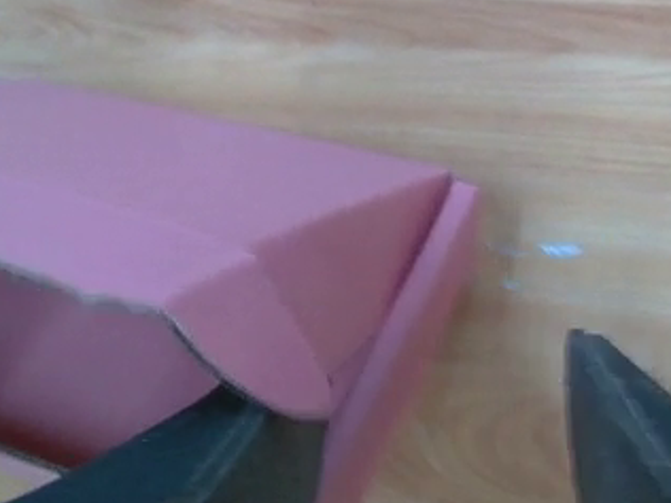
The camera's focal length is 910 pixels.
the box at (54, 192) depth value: 14 centimeters
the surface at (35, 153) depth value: 17 centimeters
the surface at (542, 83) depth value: 21 centimeters
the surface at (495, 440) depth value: 19 centimeters
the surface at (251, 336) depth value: 12 centimeters
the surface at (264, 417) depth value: 11 centimeters
